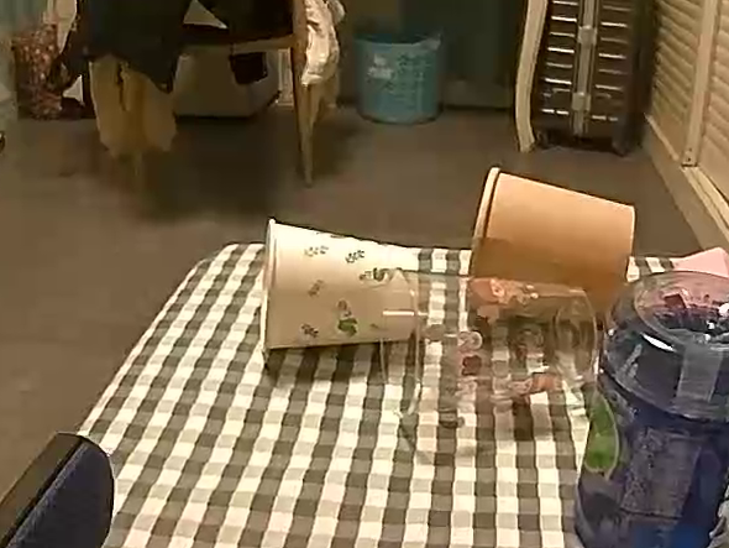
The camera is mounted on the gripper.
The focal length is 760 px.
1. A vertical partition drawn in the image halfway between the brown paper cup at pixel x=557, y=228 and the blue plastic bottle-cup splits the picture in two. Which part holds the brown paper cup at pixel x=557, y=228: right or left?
left
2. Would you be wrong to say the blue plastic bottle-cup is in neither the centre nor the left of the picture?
no
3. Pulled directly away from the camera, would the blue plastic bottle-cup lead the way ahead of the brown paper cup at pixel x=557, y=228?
no
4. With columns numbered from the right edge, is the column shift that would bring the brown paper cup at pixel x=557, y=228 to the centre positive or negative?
positive
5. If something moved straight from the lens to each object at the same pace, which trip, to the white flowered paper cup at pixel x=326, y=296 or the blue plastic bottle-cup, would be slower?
the white flowered paper cup
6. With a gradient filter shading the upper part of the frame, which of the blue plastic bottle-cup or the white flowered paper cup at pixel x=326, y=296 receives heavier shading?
the white flowered paper cup
